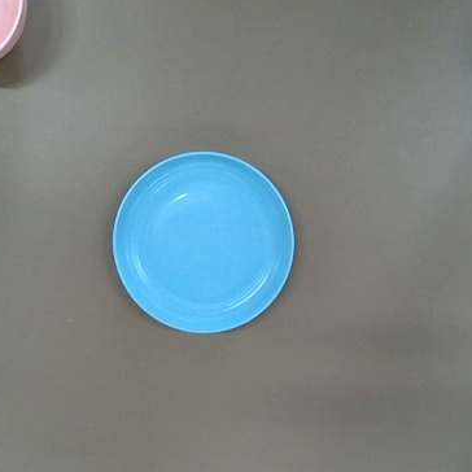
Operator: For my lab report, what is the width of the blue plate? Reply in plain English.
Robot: Edge to edge, the blue plate spans 20.1 centimetres.
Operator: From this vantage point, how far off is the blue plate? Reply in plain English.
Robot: The blue plate has a depth from the camera of 56.7 centimetres.
